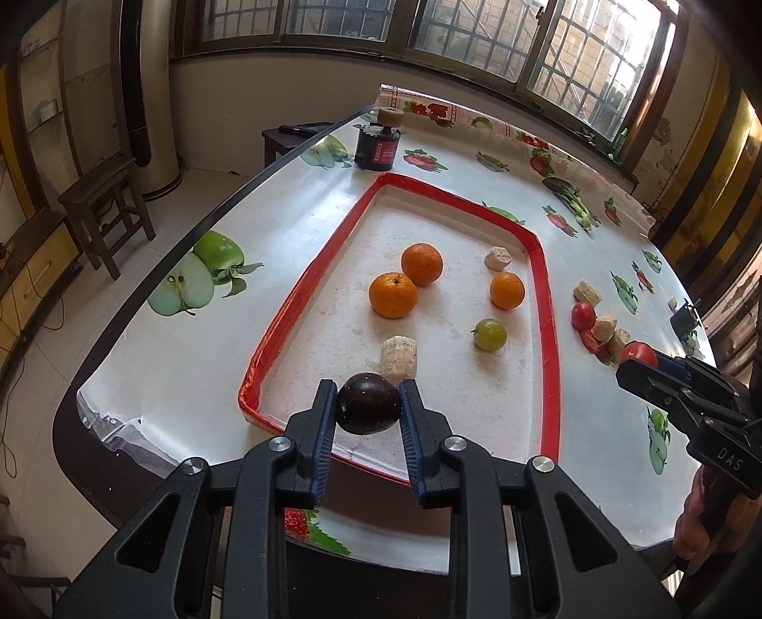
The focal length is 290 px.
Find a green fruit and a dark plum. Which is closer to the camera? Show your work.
Green fruit: at (490, 336), depth ≈ 21.0 cm
Dark plum: at (366, 400), depth ≈ 10.8 cm
Comparison: 10.8 < 21.0
Closer to the camera: dark plum
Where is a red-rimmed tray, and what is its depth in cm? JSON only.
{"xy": [305, 344], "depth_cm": 19.9}
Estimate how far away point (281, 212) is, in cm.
27.3
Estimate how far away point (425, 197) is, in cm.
32.4
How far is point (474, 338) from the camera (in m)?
0.220
